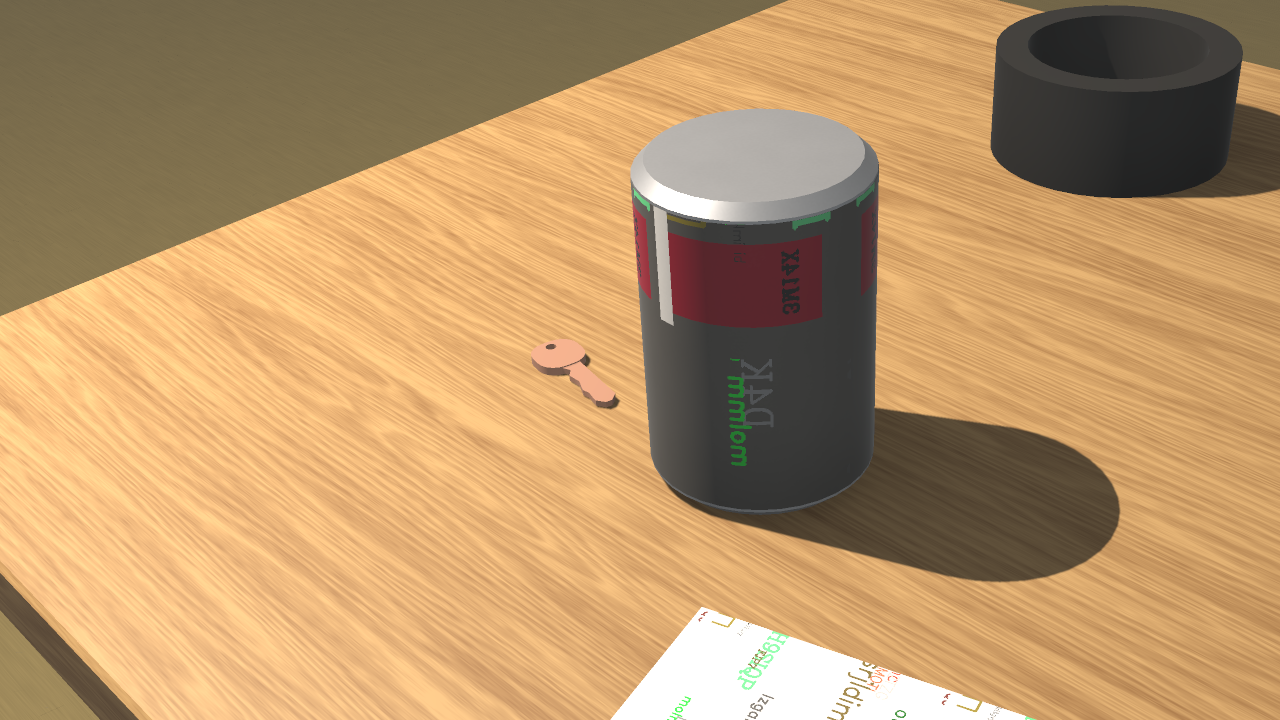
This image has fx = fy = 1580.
[INFO] depth gap the key at (572, 365) vs the can at (758, 306) (centimeters): 12.3
[INFO] the surface at (923, 92) depth (from camera) (centimeters): 77.7
[INFO] camera depth of the surface at (678, 487) (centimeters): 50.5
[INFO] the surface at (662, 193) range from camera (centimeters): 45.3
[INFO] larger camera distance the surface at (730, 715) or the surface at (684, 554): surface at (684, 554)
[INFO] the surface at (733, 701) depth (from camera) (centimeters): 40.9
[INFO] range to the surface at (615, 533) (centimeters): 49.6
